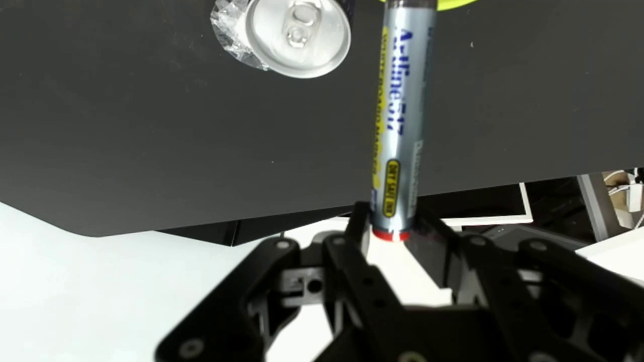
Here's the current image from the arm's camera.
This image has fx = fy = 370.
Question: Along the viewing direction, how far away is point (48, 252)? (in meters)
Answer: About 0.876 meters

Question: Estimate how far from the lens the red cap at pixel (391, 236) is. (in meters)
Answer: About 0.156 meters

Question: Out of the black table at pixel (176, 126) and point (282, 43), which is closer in?
Answer: Point (282, 43)

Question: At what distance from the camera does the blue can at pixel (302, 38) appear? (in meters)
Answer: About 0.184 meters

